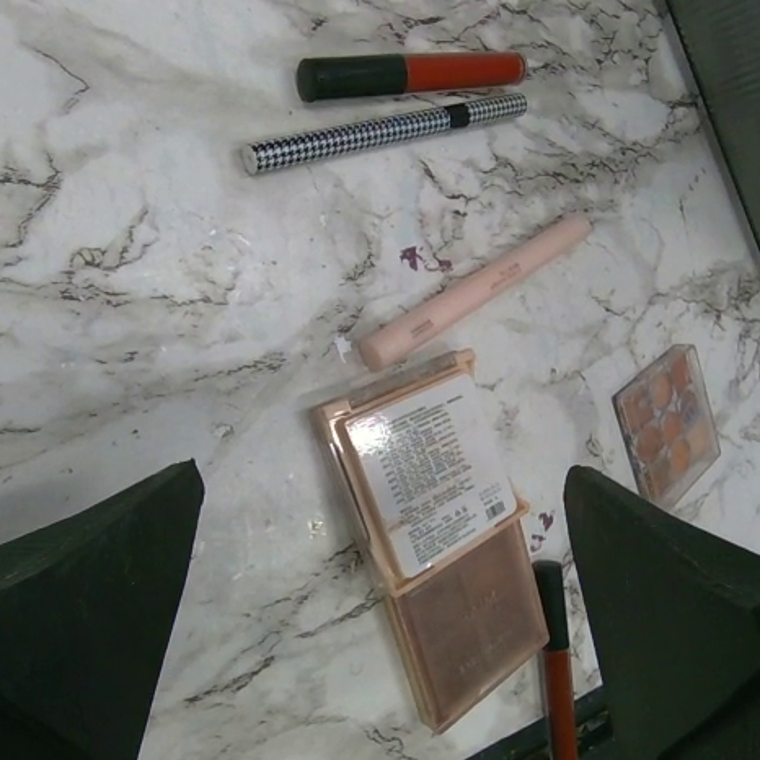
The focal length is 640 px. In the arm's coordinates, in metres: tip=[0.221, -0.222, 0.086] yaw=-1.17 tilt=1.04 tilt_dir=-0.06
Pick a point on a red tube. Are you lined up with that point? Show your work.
Red tube: pixel (467, 69)
Spot straight below the gripper: (250, 459)
Offset right in the picture: about 0.079 m
Offset up in the picture: about 0.146 m
Picture right, in the arm's axes = (cos(yaw), sin(yaw)) = (cos(-1.17), sin(-1.17)) = (0.390, -0.921)
Picture up, in the arm's axes = (-sin(yaw), cos(yaw)) = (0.921, 0.390)
Move = offset right * picture right + offset up * picture up = 0.079 * (0.390, -0.921) + 0.146 * (0.921, 0.390) = (0.165, -0.016) m
New position = tip + move = (0.221, -0.222) + (0.165, -0.016) = (0.386, -0.238) m
Distance to move = sqrt(0.165^2 + (-0.016)^2) = 0.166 m
Lined up (within 0.02 m)? 0.166 >= 0.02, so no
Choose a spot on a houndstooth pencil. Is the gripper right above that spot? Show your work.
Houndstooth pencil: pixel (291, 150)
Spot straight below the gripper: (250, 459)
Offset right in the picture: about 0.009 m
Offset up in the picture: about 0.100 m
Picture right, in the arm's axes = (cos(yaw), sin(yaw)) = (cos(-1.17), sin(-1.17)) = (0.390, -0.921)
Picture up, in the arm's axes = (-sin(yaw), cos(yaw)) = (0.921, 0.390)
Move = offset right * picture right + offset up * picture up = 0.009 * (0.390, -0.921) + 0.100 * (0.921, 0.390) = (0.096, 0.031) m
New position = tip + move = (0.221, -0.222) + (0.096, 0.031) = (0.317, -0.191) m
Distance to move = sqrt(0.096^2 + 0.031^2) = 0.101 m
Lined up (within 0.02 m)? 0.101 >= 0.02, so no
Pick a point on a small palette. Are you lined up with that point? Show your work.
Small palette: pixel (662, 411)
Spot straight below the gripper: (250, 459)
Offset right in the picture: about 0.225 m
Offset up in the picture: about 0.013 m
Picture right, in the arm's axes = (cos(yaw), sin(yaw)) = (cos(-1.17), sin(-1.17)) = (0.390, -0.921)
Picture up, in the arm's axes = (-sin(yaw), cos(yaw)) = (0.921, 0.390)
Move = offset right * picture right + offset up * picture up = 0.225 * (0.390, -0.921) + 0.013 * (0.921, 0.390) = (0.100, -0.202) m
New position = tip + move = (0.221, -0.222) + (0.100, -0.202) = (0.321, -0.424) m
Distance to move = sqrt(0.100^2 + (-0.202)^2) = 0.225 m
Lined up (within 0.02 m)? 0.225 >= 0.02, so no
